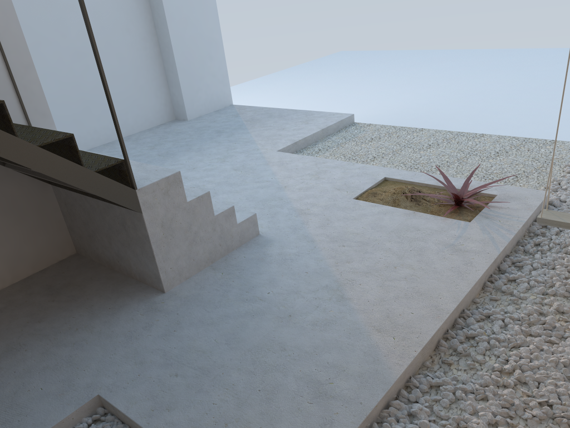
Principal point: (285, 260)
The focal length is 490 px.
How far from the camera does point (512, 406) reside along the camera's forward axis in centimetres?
223

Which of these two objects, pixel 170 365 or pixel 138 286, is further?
pixel 138 286

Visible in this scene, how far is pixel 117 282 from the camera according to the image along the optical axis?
344 centimetres

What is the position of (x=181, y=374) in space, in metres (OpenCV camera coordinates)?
(-0.53, 0.59, 2.54)

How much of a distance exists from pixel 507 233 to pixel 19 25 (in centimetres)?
356

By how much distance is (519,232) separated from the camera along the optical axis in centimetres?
345

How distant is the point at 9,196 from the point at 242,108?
15.9ft

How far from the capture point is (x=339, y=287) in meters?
3.07

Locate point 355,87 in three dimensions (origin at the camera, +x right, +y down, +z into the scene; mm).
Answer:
(1668, -4100, 11640)

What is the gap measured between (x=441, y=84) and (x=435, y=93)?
0.78 m

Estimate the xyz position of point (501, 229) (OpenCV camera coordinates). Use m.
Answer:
(1.52, -0.21, 3.45)

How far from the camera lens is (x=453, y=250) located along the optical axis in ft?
10.8

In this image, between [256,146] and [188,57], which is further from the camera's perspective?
[188,57]

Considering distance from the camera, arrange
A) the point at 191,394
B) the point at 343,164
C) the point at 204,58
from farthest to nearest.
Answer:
the point at 204,58 > the point at 343,164 > the point at 191,394

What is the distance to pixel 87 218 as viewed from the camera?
3.50 m

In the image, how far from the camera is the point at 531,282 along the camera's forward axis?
301 cm

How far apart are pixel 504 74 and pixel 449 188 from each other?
340 inches

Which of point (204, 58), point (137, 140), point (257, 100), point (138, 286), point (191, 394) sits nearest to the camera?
point (191, 394)

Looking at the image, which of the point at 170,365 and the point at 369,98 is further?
the point at 369,98

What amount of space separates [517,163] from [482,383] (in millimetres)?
3114

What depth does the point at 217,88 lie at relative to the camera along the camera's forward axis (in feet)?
25.3

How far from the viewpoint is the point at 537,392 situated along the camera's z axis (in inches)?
89.4

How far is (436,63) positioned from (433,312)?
39.8 feet
